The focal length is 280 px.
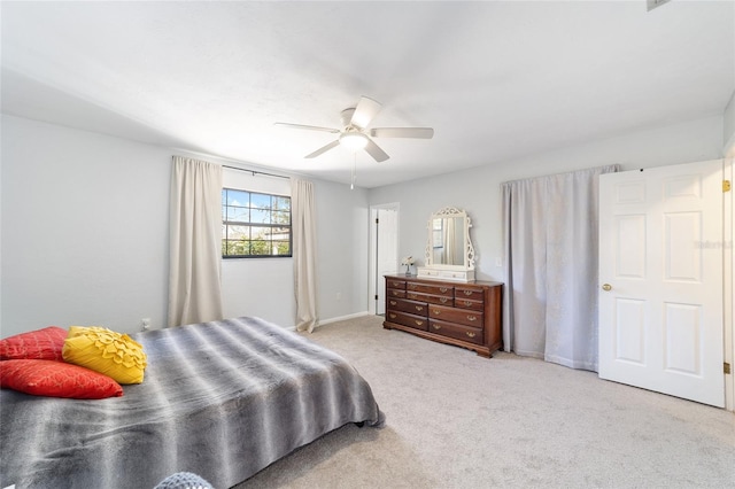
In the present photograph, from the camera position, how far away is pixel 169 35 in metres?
1.51

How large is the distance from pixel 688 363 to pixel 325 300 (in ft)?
13.8

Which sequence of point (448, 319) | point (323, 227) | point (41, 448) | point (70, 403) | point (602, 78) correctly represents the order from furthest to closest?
point (323, 227) → point (448, 319) → point (602, 78) → point (70, 403) → point (41, 448)

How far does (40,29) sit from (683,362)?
4991 millimetres

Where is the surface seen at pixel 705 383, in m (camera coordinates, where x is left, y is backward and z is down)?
(-2.78, -2.33, 1.15)

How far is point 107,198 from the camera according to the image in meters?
2.90

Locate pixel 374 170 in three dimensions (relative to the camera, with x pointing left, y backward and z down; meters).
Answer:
(-0.11, -4.14, -1.08)

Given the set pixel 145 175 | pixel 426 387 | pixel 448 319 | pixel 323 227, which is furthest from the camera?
pixel 323 227

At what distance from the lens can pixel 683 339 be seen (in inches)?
95.9

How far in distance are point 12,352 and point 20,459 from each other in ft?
2.54

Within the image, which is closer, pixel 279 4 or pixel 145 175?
pixel 279 4

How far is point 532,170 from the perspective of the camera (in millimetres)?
3467

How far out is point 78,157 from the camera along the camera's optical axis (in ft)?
9.00

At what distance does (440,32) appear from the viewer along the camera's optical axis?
4.85 feet

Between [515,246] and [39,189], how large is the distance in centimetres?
495

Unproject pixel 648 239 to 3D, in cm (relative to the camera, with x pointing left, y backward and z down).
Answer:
(-258, -260, -5)

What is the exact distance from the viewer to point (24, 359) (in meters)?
1.43

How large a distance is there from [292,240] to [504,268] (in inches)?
120

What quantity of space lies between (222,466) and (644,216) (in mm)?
3764

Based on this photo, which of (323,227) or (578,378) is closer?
(578,378)

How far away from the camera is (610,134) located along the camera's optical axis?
2.83 metres

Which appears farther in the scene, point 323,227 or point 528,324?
point 323,227

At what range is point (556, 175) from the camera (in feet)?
10.6
